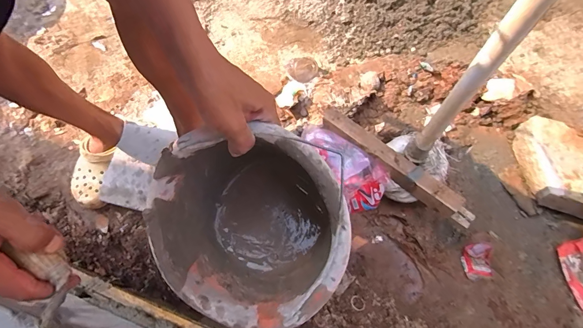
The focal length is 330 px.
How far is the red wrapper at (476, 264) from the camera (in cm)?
73.8
